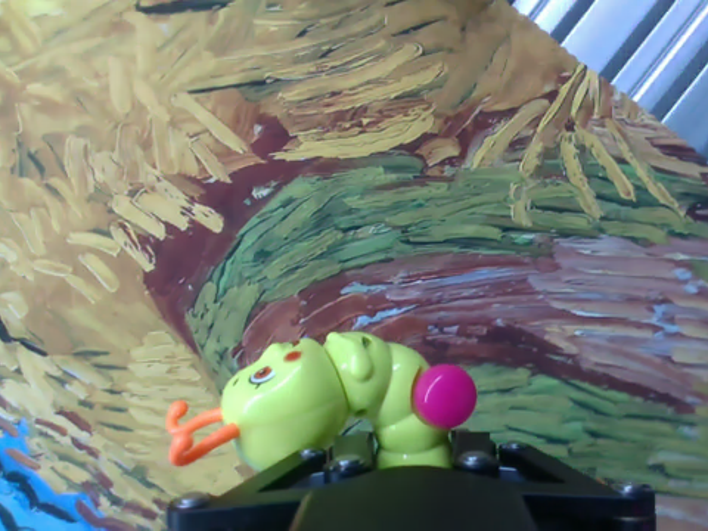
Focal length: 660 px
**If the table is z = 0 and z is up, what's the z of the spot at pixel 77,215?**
The spot at pixel 77,215 is 0 mm above the table.

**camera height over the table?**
The camera is 402 mm above the table.

